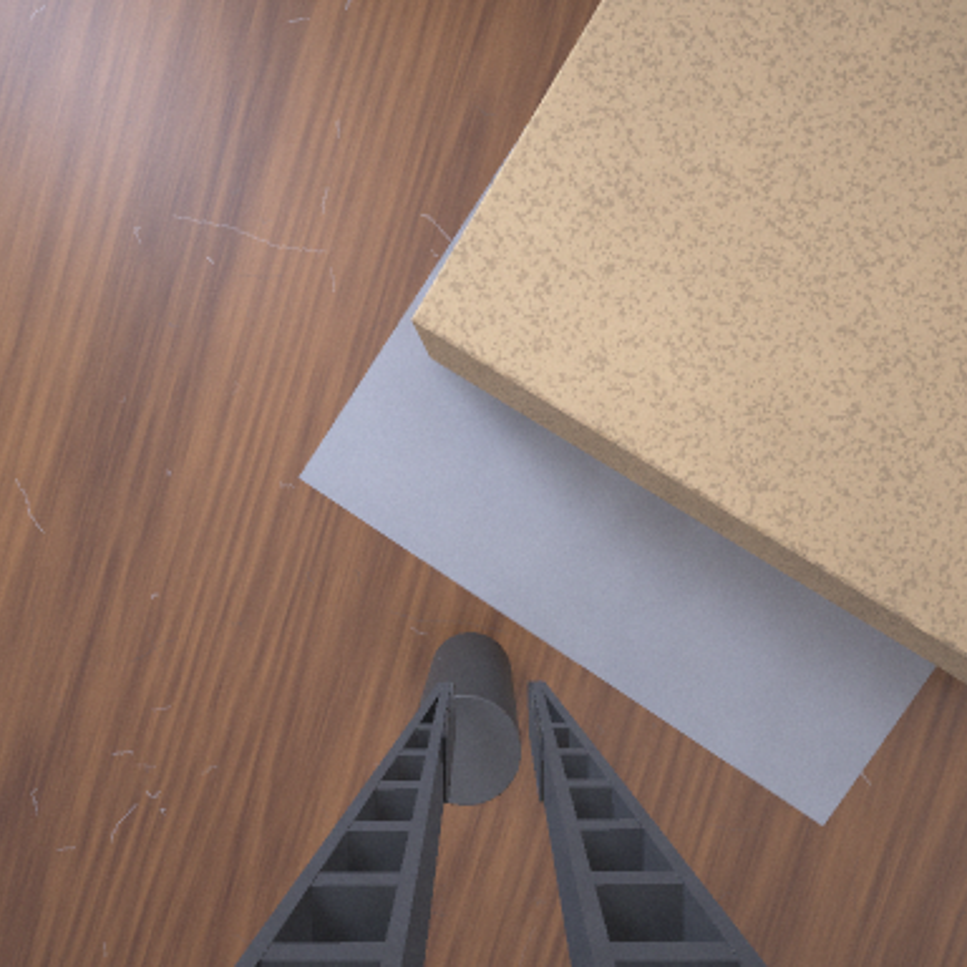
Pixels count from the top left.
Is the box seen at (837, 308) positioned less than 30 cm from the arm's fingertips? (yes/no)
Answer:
Yes.
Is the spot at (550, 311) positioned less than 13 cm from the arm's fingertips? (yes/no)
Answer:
Yes.
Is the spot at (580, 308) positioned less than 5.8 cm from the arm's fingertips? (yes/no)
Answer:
No.
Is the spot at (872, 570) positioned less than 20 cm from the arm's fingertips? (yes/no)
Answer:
Yes.
